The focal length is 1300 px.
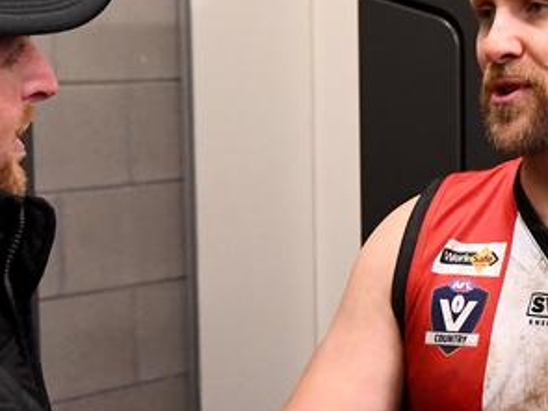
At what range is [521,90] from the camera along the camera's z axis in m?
1.61

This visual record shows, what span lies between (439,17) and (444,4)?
0.03 meters

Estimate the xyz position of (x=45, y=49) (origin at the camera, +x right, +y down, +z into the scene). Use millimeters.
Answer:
(-470, -321, 2664)

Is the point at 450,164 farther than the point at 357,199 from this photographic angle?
No

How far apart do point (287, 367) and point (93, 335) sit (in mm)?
461

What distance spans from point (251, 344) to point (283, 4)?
30.5 inches

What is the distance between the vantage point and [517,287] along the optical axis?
5.37 ft

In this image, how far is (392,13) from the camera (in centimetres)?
223

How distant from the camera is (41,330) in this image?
8.99 ft

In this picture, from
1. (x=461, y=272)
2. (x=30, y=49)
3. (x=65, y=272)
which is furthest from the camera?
(x=65, y=272)

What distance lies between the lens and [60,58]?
270 centimetres

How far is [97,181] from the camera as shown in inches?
111

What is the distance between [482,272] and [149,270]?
1383 mm

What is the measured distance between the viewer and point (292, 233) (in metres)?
2.96

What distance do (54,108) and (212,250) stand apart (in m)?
0.51

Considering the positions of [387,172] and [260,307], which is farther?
[260,307]

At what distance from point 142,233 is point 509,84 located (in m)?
1.43

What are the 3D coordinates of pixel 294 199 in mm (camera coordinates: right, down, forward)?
(46, -13, 2958)

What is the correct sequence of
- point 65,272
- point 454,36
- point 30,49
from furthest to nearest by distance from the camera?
point 65,272
point 454,36
point 30,49

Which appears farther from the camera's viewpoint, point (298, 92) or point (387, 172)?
point (298, 92)

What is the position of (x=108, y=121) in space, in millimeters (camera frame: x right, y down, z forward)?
(-358, -181, 2811)

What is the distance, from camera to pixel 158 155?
9.57 feet

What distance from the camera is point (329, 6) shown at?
2.82 m
